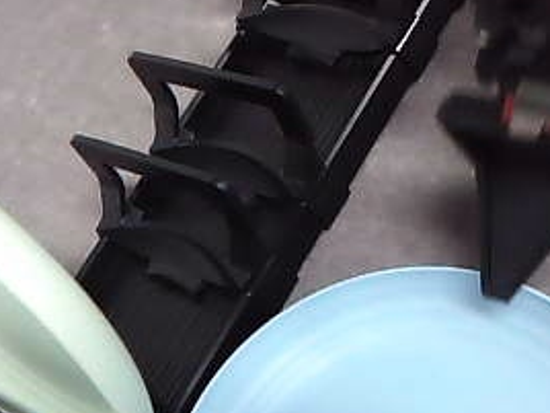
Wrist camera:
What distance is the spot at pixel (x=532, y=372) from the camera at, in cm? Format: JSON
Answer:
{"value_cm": 36.7}
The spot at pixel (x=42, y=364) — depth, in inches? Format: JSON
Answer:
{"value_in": 16.7}
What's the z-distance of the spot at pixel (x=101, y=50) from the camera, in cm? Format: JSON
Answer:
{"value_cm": 62.0}
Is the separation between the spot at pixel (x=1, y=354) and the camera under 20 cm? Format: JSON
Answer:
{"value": false}
